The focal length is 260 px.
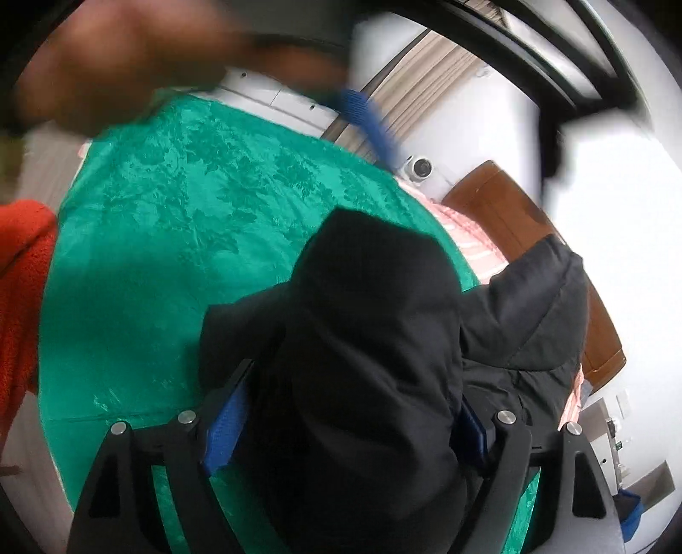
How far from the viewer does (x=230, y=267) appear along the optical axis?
0.199 metres

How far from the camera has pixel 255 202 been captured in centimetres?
27.8

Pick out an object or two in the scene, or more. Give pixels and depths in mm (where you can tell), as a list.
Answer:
- black jacket (367, 340): 78 mm
- orange garment (21, 277)

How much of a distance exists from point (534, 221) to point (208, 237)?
6.612 feet

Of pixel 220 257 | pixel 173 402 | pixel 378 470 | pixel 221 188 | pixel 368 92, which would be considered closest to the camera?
pixel 378 470

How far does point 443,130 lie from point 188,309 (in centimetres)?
247.8

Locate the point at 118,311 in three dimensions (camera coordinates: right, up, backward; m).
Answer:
(-0.136, -0.011, -0.115)

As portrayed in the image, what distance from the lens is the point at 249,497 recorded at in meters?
0.101

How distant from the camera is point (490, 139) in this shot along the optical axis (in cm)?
161.6

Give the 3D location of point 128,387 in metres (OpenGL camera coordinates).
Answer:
(-0.114, -0.050, -0.098)

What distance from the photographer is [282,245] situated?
0.260m

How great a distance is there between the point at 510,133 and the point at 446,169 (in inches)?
27.57

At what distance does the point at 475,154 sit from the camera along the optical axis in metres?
1.726

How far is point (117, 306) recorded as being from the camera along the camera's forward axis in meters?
0.116

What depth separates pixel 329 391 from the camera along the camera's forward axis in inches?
3.06

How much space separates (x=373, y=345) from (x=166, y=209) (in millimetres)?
217

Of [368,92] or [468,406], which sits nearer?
[468,406]

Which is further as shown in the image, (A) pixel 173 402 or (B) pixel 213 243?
(B) pixel 213 243
